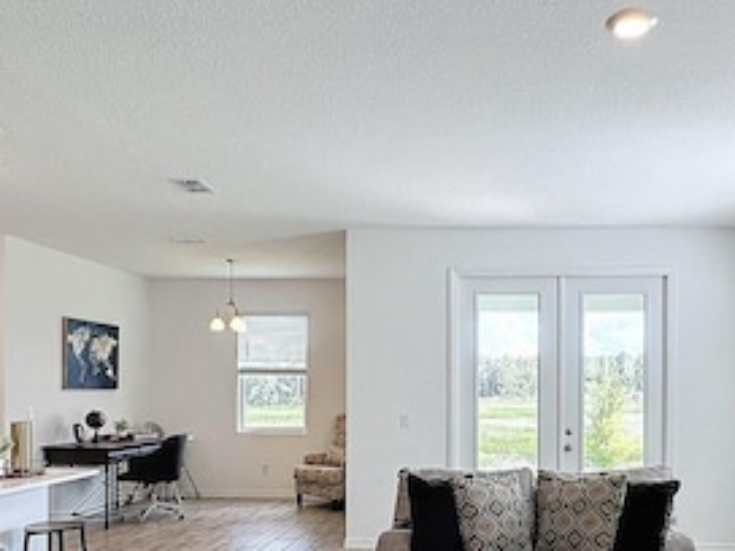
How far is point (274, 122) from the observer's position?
13.3 feet

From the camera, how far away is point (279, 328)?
32.4ft

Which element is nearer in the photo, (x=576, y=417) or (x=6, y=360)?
(x=576, y=417)

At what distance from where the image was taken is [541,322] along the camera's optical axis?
20.4ft

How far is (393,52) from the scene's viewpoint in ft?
10.4

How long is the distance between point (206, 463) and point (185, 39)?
7386 mm

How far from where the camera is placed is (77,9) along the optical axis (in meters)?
2.96

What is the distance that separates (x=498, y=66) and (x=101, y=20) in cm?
143

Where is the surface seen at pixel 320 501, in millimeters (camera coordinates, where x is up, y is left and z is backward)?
(-2554, 498, -8855)

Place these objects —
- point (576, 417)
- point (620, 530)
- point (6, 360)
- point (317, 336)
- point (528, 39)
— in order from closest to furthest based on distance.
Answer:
point (528, 39), point (620, 530), point (576, 417), point (6, 360), point (317, 336)

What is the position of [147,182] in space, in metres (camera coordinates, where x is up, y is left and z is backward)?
(0.54, 1.33, -5.35)

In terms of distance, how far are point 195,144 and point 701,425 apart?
165 inches

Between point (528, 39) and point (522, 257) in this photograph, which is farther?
point (522, 257)

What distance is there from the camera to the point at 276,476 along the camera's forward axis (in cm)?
956

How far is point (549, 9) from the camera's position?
2.75 metres

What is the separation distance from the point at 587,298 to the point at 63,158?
375 cm

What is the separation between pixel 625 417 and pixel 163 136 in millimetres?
3910

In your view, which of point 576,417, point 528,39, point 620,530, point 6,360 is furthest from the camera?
point 6,360

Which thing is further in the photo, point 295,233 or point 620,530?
point 295,233

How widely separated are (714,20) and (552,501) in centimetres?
235

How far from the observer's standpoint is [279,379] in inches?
385

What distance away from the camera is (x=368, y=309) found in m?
6.40

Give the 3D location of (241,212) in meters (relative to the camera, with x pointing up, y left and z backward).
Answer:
(0.42, 0.87, -6.13)
